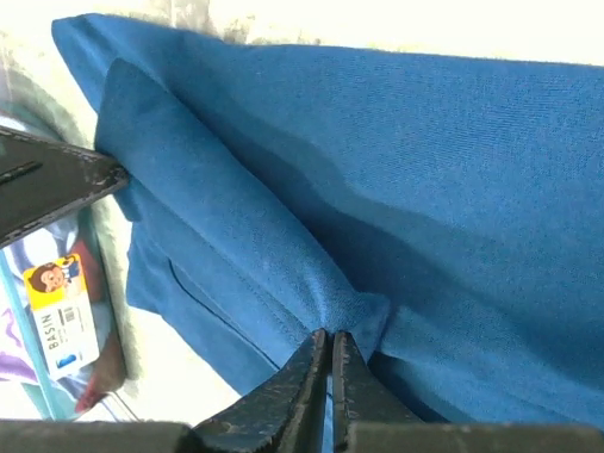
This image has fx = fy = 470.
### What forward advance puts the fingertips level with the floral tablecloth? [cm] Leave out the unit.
Not visible

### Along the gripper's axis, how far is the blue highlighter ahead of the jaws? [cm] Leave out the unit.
Not in the image

